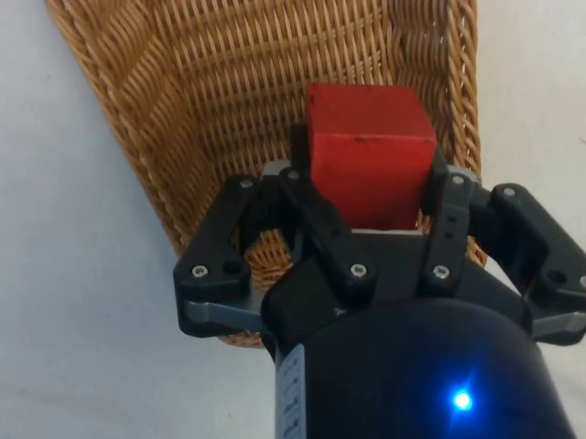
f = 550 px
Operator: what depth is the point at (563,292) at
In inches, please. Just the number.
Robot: 5.7
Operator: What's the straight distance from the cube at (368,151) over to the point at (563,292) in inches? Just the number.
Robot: 2.9
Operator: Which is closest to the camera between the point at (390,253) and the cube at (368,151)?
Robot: point at (390,253)
